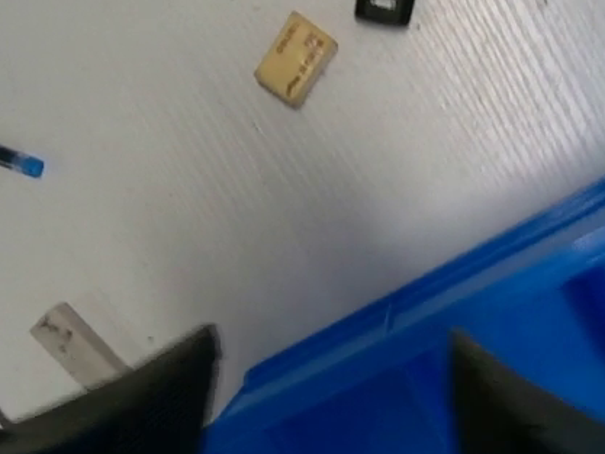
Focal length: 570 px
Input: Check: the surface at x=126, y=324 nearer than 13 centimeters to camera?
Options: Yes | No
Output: No
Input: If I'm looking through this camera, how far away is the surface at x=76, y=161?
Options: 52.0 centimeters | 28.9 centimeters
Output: 28.9 centimeters
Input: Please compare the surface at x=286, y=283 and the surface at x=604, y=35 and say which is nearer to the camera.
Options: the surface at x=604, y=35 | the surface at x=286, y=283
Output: the surface at x=604, y=35
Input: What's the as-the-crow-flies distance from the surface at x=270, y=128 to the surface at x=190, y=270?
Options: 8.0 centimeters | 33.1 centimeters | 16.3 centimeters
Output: 8.0 centimeters
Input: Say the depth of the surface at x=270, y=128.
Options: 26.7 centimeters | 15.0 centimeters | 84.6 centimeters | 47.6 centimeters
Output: 26.7 centimeters
